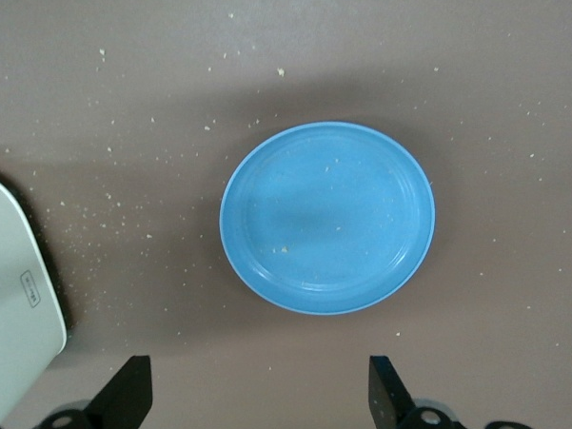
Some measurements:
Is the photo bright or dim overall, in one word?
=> Dim
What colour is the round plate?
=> The round plate is blue.
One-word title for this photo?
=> Crumbs
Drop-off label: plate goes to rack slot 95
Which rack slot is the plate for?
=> Rack slot 95
Is the point at <452, 355> less than 20 cm out from the lens? Return JSON.
=> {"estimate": false}
